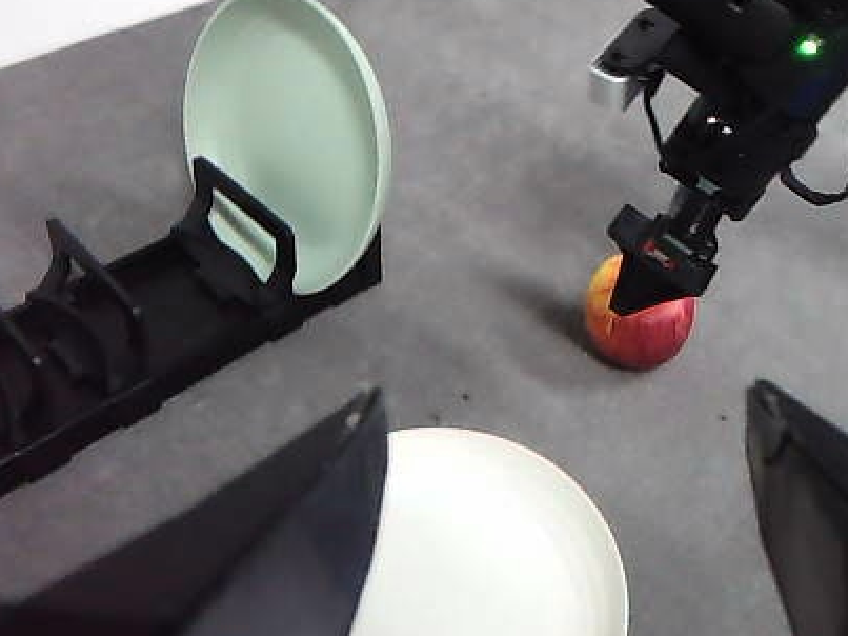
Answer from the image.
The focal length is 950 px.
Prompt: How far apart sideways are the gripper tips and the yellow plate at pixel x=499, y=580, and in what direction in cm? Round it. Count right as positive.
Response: -4

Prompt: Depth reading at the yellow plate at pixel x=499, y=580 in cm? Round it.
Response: 52

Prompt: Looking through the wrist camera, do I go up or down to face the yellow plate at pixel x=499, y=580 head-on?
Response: down

